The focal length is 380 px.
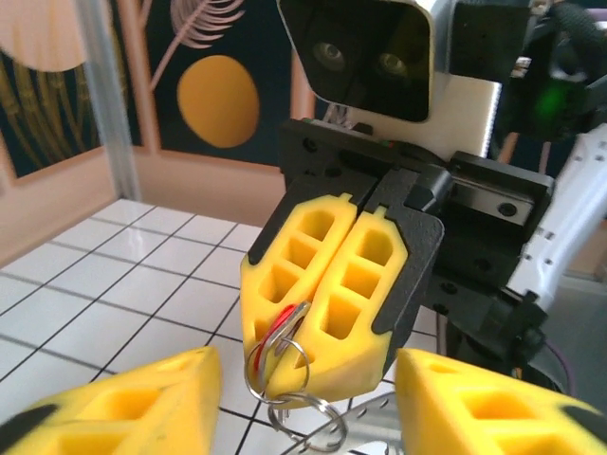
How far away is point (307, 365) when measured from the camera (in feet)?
0.337

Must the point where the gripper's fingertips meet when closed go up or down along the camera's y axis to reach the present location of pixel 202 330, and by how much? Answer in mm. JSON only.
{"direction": "down", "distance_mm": 107}

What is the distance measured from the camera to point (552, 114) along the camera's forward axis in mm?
202

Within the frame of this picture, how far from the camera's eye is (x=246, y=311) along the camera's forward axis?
11.4 centimetres

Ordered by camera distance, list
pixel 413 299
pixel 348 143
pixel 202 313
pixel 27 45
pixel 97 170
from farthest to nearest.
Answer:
pixel 97 170, pixel 27 45, pixel 202 313, pixel 348 143, pixel 413 299

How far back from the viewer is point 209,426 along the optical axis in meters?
0.086

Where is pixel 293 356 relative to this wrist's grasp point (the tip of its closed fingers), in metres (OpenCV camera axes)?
(-0.004, 0.001, 0.011)

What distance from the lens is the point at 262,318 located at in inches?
4.39

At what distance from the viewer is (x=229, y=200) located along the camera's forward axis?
843 mm

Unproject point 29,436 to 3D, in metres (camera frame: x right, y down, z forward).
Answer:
(-0.041, 0.031, 0.057)

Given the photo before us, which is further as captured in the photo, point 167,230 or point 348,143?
point 167,230

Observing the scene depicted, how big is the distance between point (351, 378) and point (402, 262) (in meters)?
0.037

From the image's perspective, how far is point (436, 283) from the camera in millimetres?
152

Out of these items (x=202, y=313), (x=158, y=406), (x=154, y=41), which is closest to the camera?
(x=158, y=406)

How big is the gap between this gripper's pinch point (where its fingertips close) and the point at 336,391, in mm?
25

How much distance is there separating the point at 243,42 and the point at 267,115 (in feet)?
0.444

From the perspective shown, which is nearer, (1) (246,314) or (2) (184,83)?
(1) (246,314)

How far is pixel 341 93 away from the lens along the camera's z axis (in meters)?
0.120

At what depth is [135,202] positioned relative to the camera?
0.845 metres

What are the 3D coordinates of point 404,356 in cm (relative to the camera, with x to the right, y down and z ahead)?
(2.4, 3.0, 8.7)

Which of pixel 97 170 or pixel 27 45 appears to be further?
pixel 97 170

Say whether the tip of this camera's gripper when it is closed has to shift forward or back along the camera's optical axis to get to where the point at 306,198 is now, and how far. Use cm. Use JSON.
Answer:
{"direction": "forward", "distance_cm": 3.5}

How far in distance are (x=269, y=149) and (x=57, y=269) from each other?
439mm

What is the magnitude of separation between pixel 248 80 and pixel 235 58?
0.045 metres

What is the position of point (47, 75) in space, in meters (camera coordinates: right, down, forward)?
(-0.468, -0.285, 0.684)

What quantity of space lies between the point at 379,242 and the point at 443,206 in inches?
1.16

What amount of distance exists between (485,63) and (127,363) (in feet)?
1.658
